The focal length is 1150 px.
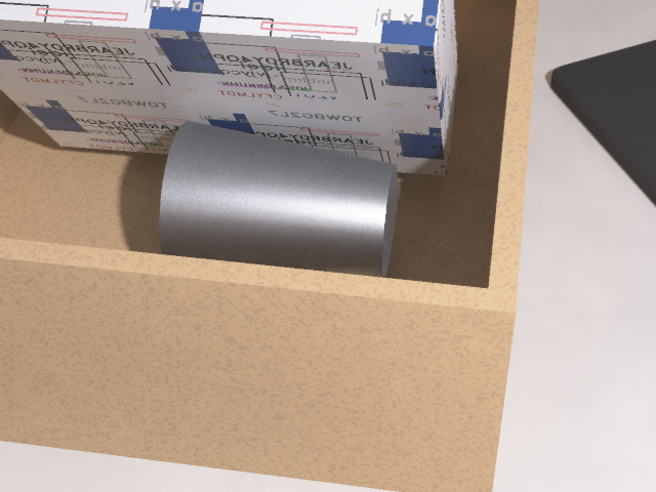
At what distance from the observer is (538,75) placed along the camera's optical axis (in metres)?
0.688

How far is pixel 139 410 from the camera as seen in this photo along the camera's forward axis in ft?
1.558

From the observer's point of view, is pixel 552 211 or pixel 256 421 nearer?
pixel 256 421

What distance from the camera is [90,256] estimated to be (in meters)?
0.420

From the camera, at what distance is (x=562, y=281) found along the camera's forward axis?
0.568m

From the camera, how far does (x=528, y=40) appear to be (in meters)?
0.508

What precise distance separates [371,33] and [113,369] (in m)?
0.167

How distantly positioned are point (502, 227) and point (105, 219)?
10.06 inches

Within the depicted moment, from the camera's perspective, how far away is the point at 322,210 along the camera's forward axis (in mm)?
516

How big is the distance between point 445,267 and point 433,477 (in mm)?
132

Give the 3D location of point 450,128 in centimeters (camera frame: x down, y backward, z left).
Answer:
(-6.0, -58.7, -6.3)

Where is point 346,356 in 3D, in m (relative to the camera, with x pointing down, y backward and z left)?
(0.041, -0.427, -0.007)

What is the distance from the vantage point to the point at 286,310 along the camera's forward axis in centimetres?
41.4

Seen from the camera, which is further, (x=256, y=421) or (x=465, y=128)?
(x=465, y=128)

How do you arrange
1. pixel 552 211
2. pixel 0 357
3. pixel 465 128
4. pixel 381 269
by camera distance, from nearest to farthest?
pixel 0 357 < pixel 381 269 < pixel 552 211 < pixel 465 128

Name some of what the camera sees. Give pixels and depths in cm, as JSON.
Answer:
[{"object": "cup", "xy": [276, 203], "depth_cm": 51.7}, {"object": "box", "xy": [222, 70], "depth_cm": 48.9}]

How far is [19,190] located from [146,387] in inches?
8.06

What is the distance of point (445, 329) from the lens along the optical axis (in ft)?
1.335
